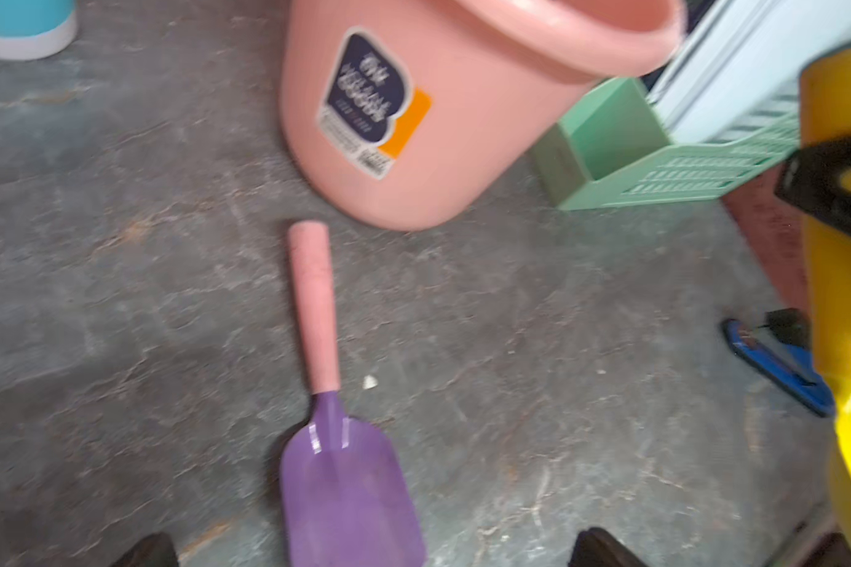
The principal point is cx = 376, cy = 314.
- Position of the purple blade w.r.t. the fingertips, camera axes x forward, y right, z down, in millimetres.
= [126, -10, 62]
